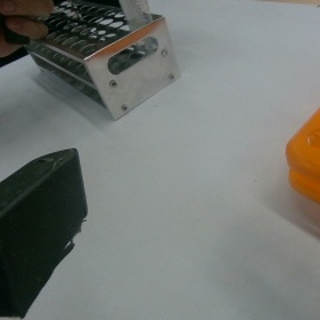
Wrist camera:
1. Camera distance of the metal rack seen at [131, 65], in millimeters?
316 millimeters
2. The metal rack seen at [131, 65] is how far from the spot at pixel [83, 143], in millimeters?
96 millimeters
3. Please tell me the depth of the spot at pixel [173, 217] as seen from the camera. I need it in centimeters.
21.5 centimeters
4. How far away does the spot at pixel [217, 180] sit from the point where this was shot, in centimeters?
22.6 centimeters
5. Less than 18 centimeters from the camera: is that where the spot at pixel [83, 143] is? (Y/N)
N
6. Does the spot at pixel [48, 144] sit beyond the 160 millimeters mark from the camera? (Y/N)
Y
